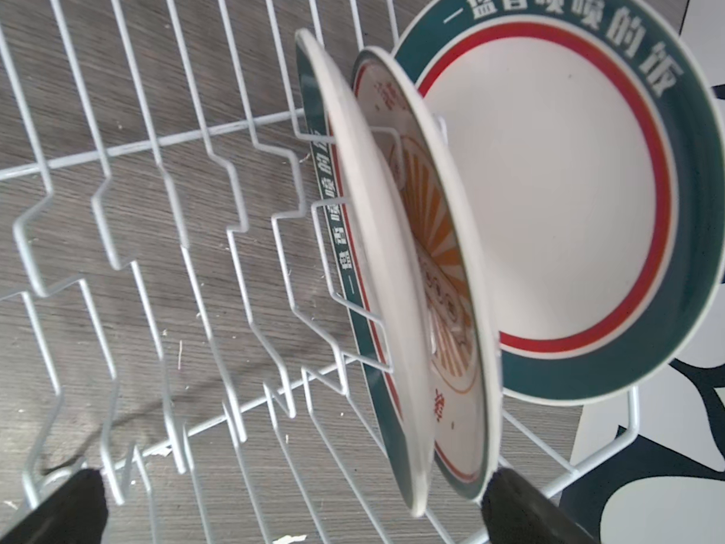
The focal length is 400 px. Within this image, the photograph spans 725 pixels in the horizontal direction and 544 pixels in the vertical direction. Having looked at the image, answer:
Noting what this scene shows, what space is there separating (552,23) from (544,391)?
0.126 metres

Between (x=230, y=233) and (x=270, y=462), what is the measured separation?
0.147m

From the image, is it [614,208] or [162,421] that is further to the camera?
[162,421]

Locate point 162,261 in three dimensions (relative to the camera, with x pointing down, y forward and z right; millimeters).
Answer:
(-6, 214, -117)

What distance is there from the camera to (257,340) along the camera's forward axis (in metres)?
0.248

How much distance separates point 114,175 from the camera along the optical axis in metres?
0.196

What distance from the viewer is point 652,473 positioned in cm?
43.3

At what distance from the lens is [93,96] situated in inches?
7.29

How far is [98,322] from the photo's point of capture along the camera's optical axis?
0.667 ft

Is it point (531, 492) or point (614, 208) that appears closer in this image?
point (531, 492)

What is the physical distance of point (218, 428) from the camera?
0.802 ft

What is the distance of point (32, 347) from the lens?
0.190 metres

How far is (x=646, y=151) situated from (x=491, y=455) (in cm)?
10.3

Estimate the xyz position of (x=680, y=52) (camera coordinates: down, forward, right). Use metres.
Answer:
(-0.059, 0.129, 0.090)

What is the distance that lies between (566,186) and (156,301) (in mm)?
207

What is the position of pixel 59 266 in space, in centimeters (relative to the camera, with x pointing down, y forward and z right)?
(-0.3, 19.1, -16.3)

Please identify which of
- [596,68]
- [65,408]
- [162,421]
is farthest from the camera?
[162,421]

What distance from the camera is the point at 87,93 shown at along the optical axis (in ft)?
0.600

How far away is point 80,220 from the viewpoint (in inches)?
7.56

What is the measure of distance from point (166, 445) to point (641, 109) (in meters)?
0.269

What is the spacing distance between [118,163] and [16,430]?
14.7cm

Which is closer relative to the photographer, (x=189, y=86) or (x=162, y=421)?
(x=189, y=86)

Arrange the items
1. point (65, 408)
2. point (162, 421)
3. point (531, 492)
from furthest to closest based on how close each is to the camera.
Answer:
point (162, 421) > point (65, 408) > point (531, 492)
